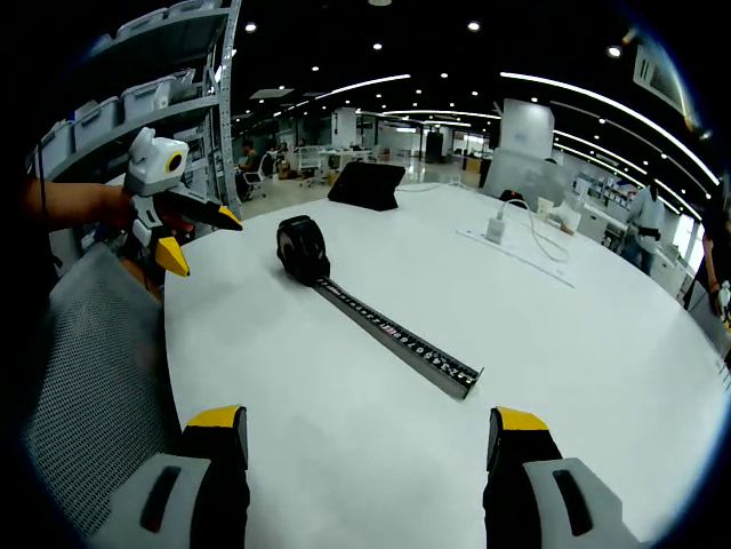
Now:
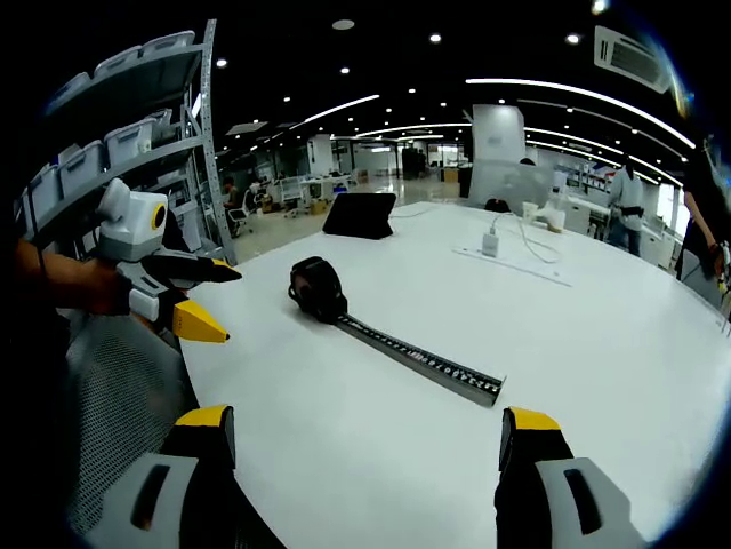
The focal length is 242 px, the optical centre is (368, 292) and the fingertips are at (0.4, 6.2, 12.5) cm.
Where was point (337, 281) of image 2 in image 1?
[321, 242]
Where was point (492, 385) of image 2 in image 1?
[466, 375]
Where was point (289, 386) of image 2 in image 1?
[252, 341]
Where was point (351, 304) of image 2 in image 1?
[335, 269]
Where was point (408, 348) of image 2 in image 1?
[382, 320]
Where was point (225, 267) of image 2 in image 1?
[228, 216]
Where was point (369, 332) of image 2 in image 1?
[345, 298]
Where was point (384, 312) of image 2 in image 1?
[367, 282]
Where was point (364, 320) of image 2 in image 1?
[344, 287]
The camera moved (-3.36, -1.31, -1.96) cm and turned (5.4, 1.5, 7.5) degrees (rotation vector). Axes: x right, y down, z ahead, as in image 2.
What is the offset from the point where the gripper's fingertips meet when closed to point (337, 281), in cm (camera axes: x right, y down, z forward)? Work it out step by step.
In image 1: (321, 242)
Lens distortion: small
Without the rotation = (321, 242) rotated by (-5.4, -1.5, -7.5) degrees = (310, 272)
Shift in x = 310 - 337 = -27 px
Pixels from centre = 310 - 368 = -58 px
Depth = (focal length * move right - pixels from centre * move ahead) / shift = (242 * (-3.36) - (-58) * (-1.96)) / (-27) = (-813.12 - 113.68) / (-27) = -926.8 / (-27) = 34.3 cm
Right of the camera = (x - centre x) * depth / focal length = (337 - 368) * 34.3 / 242 = -4.4 cm
Down from the camera = (y - centre y) * depth / focal length = (281 - 292) * 34.3 / 242 = -1.6 cm
Offset = (right, down, depth) - fingertips = (-4.4, -1.6, 34.3) - (0.4, 6.2, 12.5) = (-4.8, -7.8, 21.8) cm
Would closing now pinch that exact spot? no
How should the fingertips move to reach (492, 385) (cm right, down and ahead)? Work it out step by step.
In image 1: (466, 375)
Lens distortion: too large to triangulate
Depth ~ 20.8 cm
Right of the camera ~ 12.4 cm
Down from the camera ~ 9.3 cm
Offset = (right, down, depth) - fingertips = (12.4, 9.3, 20.8) - (0.4, 6.2, 12.5) = (12.0, 3.1, 8.3) cm
Would closing now pinch that exact spot? no
